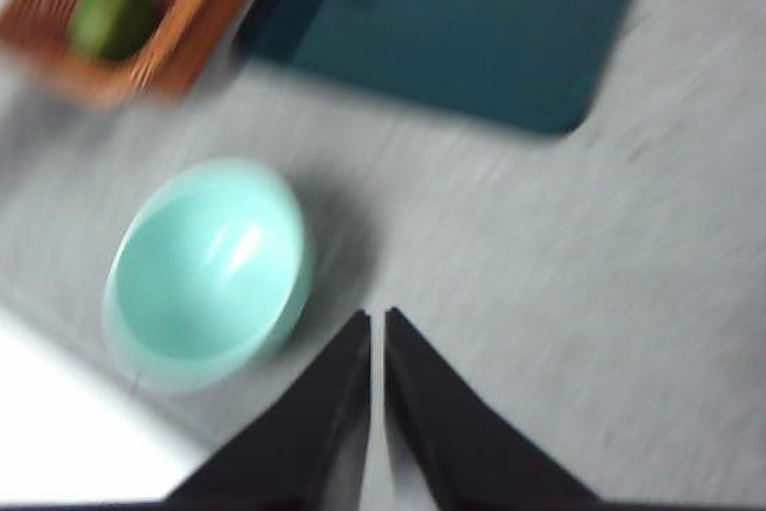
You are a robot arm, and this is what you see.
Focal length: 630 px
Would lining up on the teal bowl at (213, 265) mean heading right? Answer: No.
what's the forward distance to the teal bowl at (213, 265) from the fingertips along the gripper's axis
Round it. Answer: 25 centimeters.
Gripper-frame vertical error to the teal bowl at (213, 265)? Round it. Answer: 12 centimeters down.
